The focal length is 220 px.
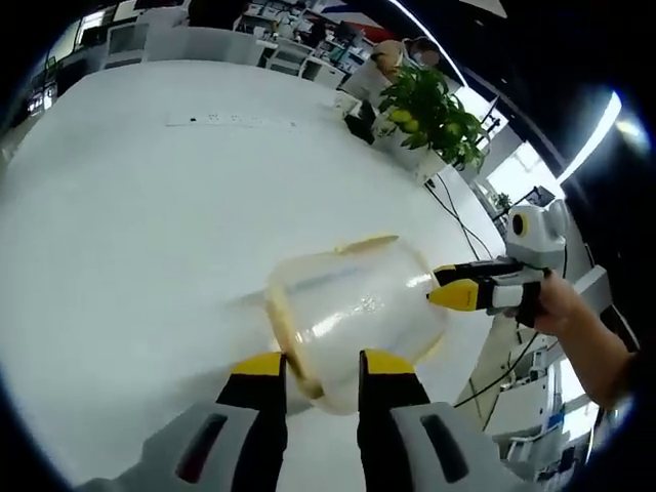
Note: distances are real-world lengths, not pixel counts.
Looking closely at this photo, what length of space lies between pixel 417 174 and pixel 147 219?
0.646 m

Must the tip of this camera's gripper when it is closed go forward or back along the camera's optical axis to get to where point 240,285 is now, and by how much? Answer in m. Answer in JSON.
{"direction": "forward", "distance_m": 0.060}

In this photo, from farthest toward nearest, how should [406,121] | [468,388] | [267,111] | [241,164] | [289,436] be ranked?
[468,388] > [406,121] > [267,111] > [241,164] > [289,436]

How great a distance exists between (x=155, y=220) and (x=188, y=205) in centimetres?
4.1

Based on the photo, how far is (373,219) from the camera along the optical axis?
1.135 ft

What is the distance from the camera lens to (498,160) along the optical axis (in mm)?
3478

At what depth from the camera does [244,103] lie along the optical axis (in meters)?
0.366

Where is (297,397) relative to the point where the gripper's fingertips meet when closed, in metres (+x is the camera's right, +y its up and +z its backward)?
(-0.020, -0.072, -0.031)

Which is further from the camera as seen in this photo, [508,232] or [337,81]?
[337,81]

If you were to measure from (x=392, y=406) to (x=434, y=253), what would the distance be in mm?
402

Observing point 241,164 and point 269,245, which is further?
point 241,164

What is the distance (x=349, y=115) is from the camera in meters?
0.609

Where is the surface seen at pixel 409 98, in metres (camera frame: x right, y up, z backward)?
(0.233, 0.422, -0.447)

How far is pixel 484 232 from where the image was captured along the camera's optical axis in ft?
2.813

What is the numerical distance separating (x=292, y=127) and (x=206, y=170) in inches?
9.43

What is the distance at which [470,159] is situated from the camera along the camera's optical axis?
1.572ft

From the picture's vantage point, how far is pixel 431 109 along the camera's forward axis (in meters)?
0.435

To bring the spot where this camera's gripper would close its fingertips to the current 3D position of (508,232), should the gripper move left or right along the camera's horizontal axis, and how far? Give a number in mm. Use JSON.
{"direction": "right", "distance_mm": 224}

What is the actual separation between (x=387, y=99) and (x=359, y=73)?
0.951 metres

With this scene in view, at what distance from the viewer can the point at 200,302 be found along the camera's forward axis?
157 millimetres

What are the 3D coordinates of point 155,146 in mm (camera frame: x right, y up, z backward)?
(-233, 149, -203)

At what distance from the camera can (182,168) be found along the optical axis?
0.692 feet

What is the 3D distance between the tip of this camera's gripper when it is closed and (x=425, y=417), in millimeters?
82

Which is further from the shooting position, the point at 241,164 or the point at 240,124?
the point at 240,124

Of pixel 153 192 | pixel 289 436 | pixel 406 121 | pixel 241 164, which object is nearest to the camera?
pixel 289 436

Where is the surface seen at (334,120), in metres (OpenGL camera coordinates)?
(0.030, 0.383, -0.539)

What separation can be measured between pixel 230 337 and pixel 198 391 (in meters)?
0.054
